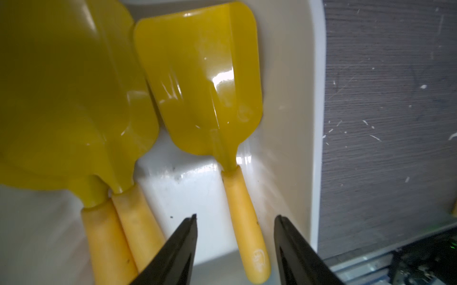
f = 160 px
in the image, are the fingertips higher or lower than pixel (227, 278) higher
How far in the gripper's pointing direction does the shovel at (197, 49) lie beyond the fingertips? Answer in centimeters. 3.9 cm
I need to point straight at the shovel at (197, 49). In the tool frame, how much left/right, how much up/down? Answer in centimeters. left: 1.9 cm, then up: 8.9 cm
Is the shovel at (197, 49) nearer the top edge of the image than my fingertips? yes
